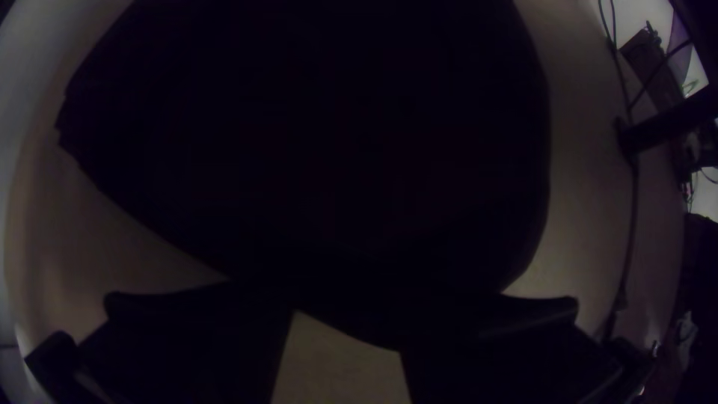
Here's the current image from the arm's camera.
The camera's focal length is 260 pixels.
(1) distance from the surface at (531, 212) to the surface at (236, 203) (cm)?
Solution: It's about 14.6 centimetres.
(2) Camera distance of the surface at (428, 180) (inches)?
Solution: The depth is 4.3 inches.
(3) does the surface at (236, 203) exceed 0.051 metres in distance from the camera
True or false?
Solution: true
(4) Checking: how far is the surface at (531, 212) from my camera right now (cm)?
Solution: It's 10.9 centimetres away.
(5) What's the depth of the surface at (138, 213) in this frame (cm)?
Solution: Approximately 10.9 centimetres.
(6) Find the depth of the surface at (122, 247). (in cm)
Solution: The surface at (122, 247) sits about 12.3 centimetres away.
